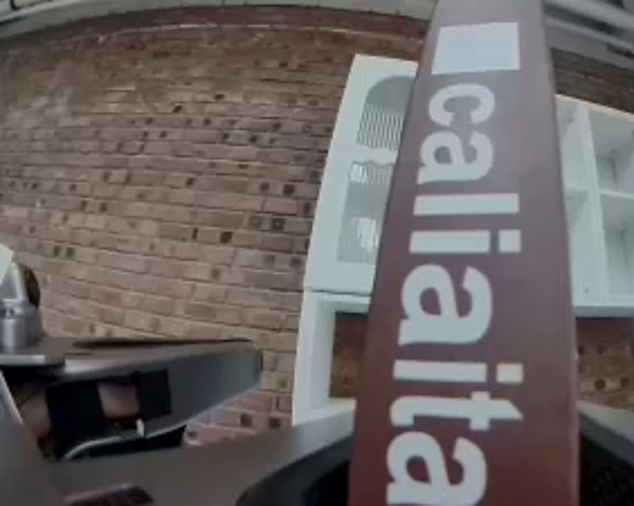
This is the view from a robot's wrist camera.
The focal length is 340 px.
**What is the depth value of the point at (621,167)?**
around 81.7 centimeters

**What is the depth value of the point at (491,28)?**
around 8.8 centimeters

**What is the depth value of the point at (621,457)?**
around 4.7 centimeters

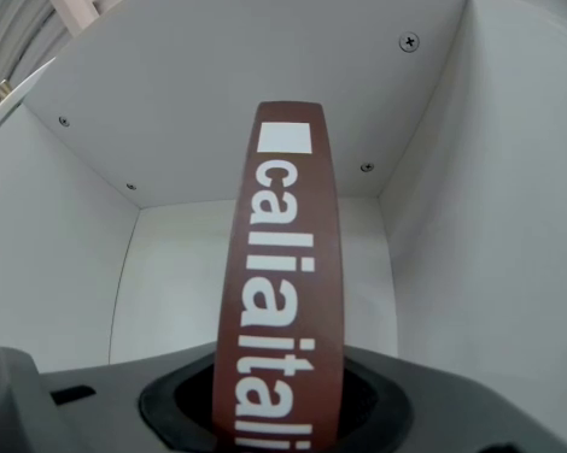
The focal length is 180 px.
**What is the depth value of the point at (171,243)?**
around 21.6 centimeters

**What is the depth value of the point at (280,277)?**
around 7.0 centimeters

**What is the depth value of the point at (133,323)?**
around 17.6 centimeters

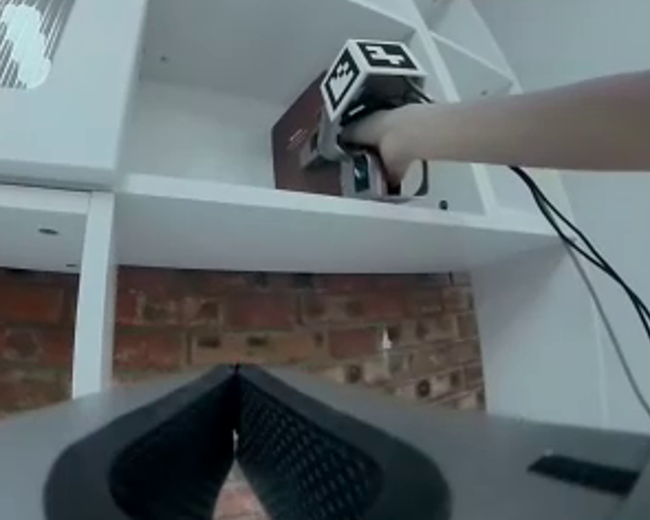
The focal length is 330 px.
**What is the depth value of the point at (223,195)?**
around 21.2 centimeters

**What is the depth value of the point at (14,170)?**
around 12.9 centimeters

**What is the depth value of the point at (391,100)?**
around 33.2 centimeters

